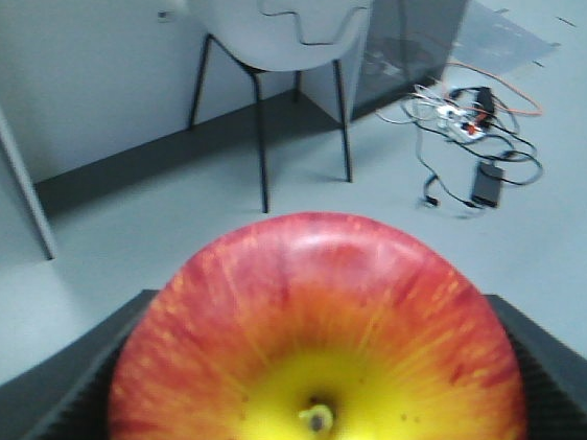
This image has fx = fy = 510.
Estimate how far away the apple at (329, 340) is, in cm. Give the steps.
Physical span ≈ 7.0 cm
Edges: (128, 340), (508, 340)
Apparent span = 508 - 128 = 380 px
Distance from the camera = focal length · physical span / apparent span = 510 · 7.0 / 380 = 9.4 cm
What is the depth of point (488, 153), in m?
2.106
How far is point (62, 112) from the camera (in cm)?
158.9
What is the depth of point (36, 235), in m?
1.439
